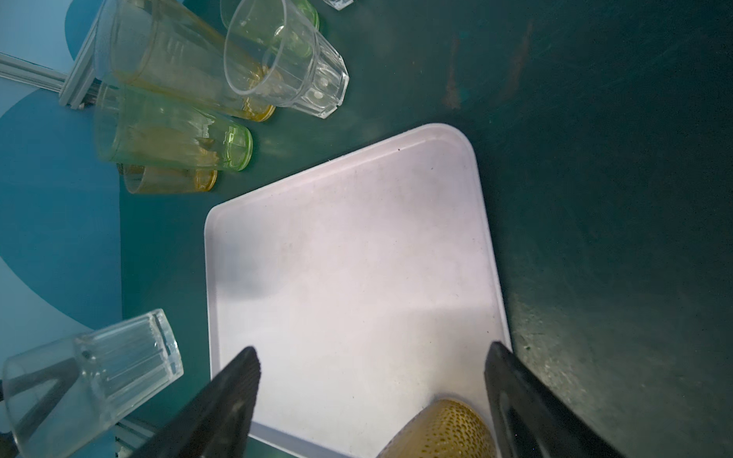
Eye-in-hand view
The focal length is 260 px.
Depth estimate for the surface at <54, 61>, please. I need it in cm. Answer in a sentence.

The z-distance from the camera to the surface at <54, 61> is 55.6 centimetres.

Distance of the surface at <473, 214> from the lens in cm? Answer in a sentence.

The surface at <473, 214> is at a depth of 19.7 centimetres.

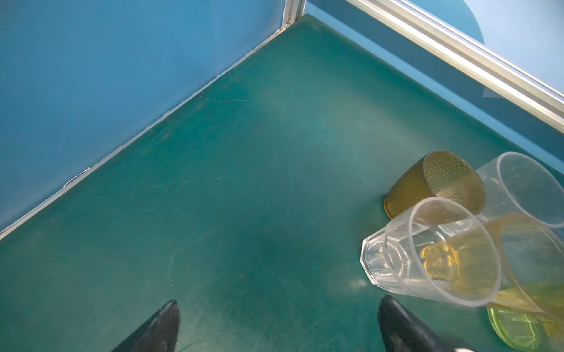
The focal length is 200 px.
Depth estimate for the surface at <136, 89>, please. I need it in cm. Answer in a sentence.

The z-distance from the camera to the surface at <136, 89> is 24.9 centimetres.

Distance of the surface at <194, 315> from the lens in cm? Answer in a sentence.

The surface at <194, 315> is at a depth of 18.5 centimetres.

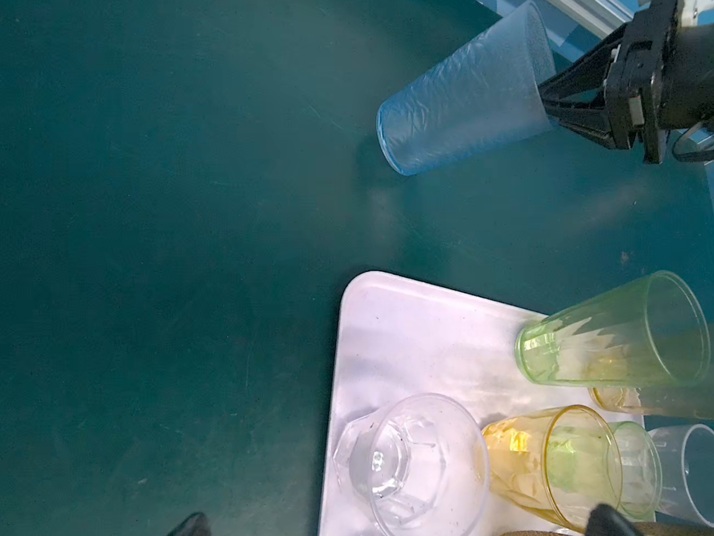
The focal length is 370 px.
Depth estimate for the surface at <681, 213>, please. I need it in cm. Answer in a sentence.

The z-distance from the camera to the surface at <681, 213> is 58.2 centimetres.

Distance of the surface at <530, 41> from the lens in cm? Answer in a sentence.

The surface at <530, 41> is at a depth of 27.9 centimetres.

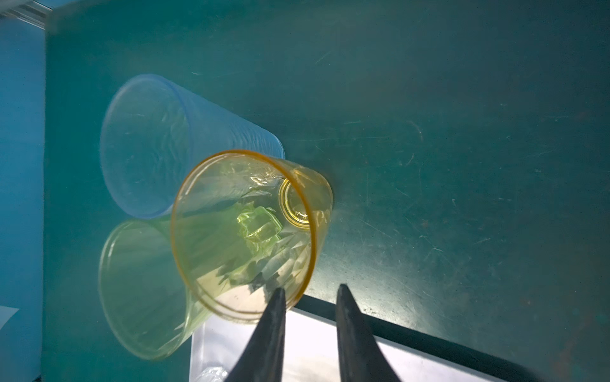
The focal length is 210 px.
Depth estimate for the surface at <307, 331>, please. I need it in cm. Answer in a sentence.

The z-distance from the camera to the surface at <307, 331> is 24.2 centimetres.

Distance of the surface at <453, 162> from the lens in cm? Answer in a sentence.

The surface at <453, 162> is at a depth of 19.6 centimetres.

